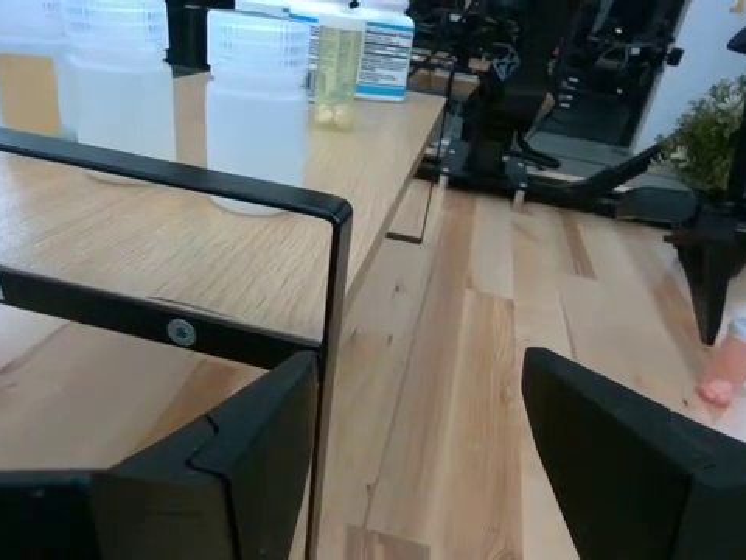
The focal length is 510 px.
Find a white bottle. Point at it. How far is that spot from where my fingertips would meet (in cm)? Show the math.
Where the fingertips would meet: at (419, 373), depth: about 11.0 cm
White bottle: at (255, 41), depth: about 14.7 cm
Forward = object depth - fingertip depth = 14.7 - 11.0 = 3.7 cm
Right of the fingertips: about -4.4 cm
Down from the fingertips: about -9.1 cm
Total distance = sqrt(forward^2 + right^2 + down^2) = sqrt(3.7^2 + (-4.4)^2 + (-9.1)^2) = 10.8 cm
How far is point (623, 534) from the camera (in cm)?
7.0
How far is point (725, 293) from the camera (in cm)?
33.2
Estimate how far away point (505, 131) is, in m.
0.69
